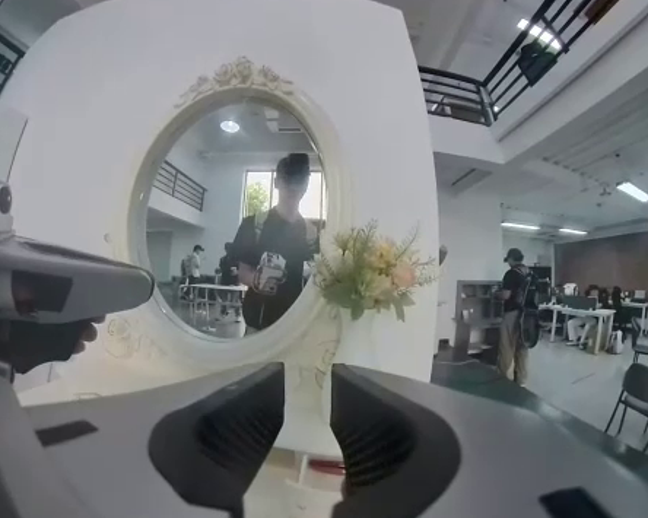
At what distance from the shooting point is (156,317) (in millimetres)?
408

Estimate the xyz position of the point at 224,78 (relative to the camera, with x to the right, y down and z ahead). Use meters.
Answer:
(-0.233, -0.432, 0.403)

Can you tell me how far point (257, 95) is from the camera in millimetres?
425

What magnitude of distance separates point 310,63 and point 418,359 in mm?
727

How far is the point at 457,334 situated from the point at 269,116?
3.977 meters

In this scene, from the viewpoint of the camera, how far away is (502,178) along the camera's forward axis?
2490mm

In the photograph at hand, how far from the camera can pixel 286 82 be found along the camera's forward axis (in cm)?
40.9

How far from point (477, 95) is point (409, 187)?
10.822ft

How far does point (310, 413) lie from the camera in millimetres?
344

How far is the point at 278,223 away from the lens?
0.430 meters

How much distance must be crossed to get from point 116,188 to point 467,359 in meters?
3.906

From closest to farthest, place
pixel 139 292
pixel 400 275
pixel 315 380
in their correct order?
pixel 139 292 < pixel 400 275 < pixel 315 380

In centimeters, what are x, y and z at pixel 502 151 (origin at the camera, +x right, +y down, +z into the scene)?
(207.1, -122.4, 199.8)

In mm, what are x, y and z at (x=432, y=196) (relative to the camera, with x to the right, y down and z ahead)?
(243, -139, 456)

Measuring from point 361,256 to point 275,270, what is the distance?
199mm

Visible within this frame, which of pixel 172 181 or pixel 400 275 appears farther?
pixel 172 181

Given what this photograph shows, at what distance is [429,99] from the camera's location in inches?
81.03

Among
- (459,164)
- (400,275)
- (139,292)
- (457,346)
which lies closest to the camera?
(139,292)

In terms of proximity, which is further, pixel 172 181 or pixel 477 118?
pixel 477 118

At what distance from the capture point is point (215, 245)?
439 millimetres

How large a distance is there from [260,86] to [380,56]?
344mm

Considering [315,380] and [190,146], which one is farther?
[190,146]

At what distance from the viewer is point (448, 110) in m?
2.234
